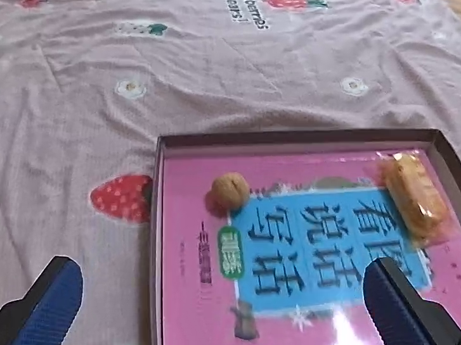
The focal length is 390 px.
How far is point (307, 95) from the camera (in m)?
0.449
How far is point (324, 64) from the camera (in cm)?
49.2
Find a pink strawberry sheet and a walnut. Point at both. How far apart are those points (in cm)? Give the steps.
Pink strawberry sheet: at (170, 75), depth ≈ 46.0 cm
Walnut: at (230, 192), depth ≈ 32.7 cm
Gap in the image plane ≈ 14.5 cm
Depth gap = 46.0 - 32.7 = 13.3 cm
Total distance = √(gap in the image plane² + depth gap²) = √(14.5² + 13.3²) = 19.7 cm
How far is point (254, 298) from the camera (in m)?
0.286
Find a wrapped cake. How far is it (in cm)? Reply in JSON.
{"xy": [414, 205], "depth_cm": 32.3}
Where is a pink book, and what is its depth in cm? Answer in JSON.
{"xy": [208, 322], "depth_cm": 27.0}
